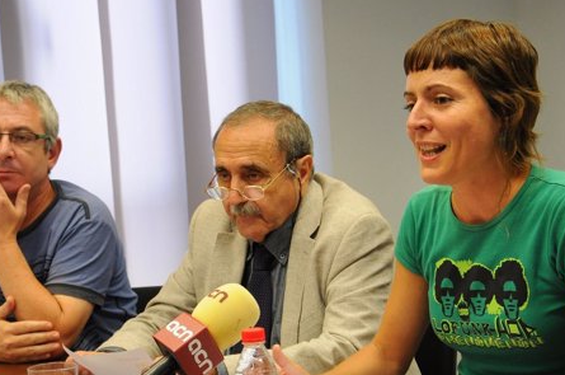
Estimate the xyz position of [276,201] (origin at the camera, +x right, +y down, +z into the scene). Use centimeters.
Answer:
(-2, 3, 261)

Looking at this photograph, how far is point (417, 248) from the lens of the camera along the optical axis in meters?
2.20

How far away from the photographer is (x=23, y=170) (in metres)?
2.99

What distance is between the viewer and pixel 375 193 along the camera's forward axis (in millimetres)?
4599

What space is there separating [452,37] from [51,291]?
1374mm

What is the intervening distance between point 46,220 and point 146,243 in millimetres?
1059

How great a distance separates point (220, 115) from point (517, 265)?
2.29 meters

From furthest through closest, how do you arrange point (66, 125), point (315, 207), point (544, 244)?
point (66, 125), point (315, 207), point (544, 244)

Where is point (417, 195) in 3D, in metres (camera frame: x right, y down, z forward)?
(0.29, 0.02, 2.27)

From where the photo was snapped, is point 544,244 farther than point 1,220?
No

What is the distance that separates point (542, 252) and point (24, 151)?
5.29 ft

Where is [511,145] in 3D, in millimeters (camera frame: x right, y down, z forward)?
(436, -80, 2044)

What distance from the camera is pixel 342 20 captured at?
4477 mm

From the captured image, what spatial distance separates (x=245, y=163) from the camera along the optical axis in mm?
2605

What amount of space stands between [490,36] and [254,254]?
3.07 feet

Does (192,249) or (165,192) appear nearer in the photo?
(192,249)

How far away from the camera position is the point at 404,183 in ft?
15.4

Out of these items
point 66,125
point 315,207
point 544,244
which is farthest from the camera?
point 66,125

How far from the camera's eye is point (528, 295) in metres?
1.97

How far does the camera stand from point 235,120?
2.67 meters

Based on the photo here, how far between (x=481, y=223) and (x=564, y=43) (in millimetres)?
2768

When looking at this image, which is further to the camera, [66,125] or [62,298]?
[66,125]

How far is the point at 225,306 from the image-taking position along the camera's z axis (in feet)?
5.76
